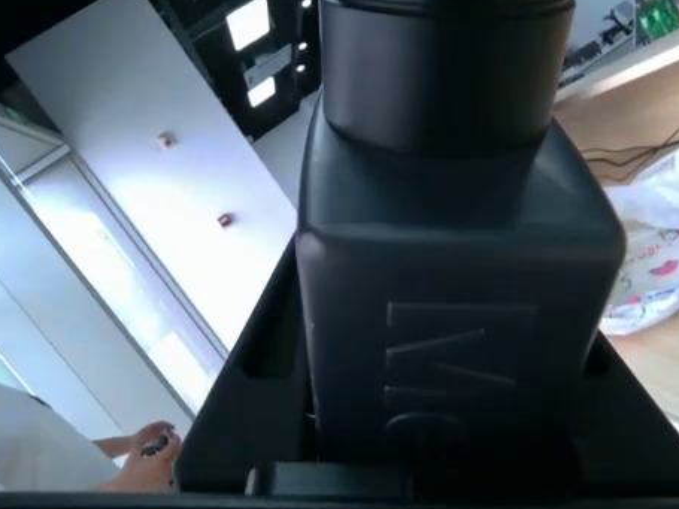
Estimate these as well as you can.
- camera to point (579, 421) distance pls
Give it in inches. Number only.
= 2.8
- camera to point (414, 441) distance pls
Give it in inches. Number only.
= 2.9
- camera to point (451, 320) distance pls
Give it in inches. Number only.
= 2.3
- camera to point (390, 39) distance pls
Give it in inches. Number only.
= 2.2
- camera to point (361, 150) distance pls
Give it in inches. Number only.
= 2.5
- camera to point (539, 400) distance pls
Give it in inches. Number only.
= 2.6
